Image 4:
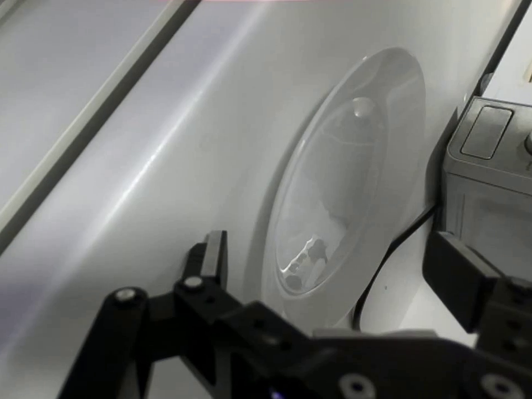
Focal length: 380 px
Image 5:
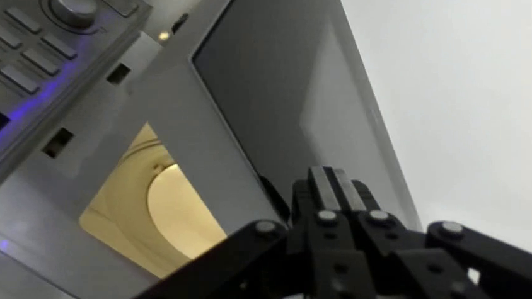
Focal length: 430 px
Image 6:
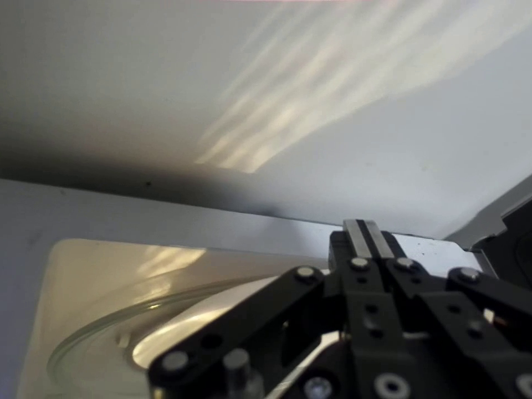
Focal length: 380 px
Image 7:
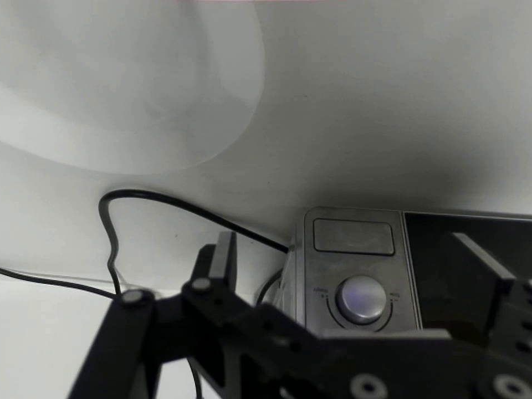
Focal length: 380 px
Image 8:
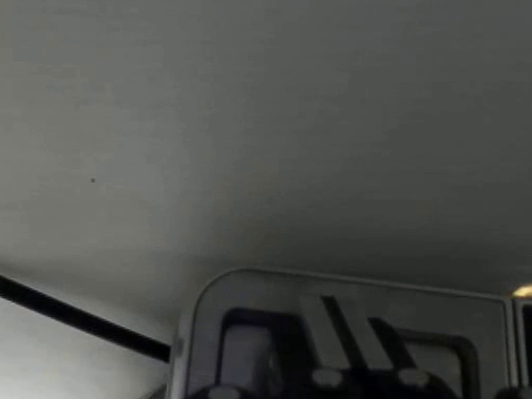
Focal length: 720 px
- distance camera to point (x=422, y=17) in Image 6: 0.156 m.
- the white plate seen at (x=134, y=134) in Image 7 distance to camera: 0.246 m.
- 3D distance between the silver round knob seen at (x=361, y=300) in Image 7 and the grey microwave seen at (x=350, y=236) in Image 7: 0.052 m.
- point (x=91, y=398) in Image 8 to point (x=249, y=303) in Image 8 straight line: 0.259 m.
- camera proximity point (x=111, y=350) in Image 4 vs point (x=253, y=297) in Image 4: Point (x=111, y=350) in Image 4.
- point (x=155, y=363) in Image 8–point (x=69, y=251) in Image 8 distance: 0.124 m.
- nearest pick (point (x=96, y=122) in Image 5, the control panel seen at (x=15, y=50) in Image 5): The control panel seen at (x=15, y=50) in Image 5.
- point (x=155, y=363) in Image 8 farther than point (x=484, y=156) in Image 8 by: 0.163 m.
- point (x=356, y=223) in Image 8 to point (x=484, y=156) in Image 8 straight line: 0.039 m.
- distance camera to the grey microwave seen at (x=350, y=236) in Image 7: 0.286 m.
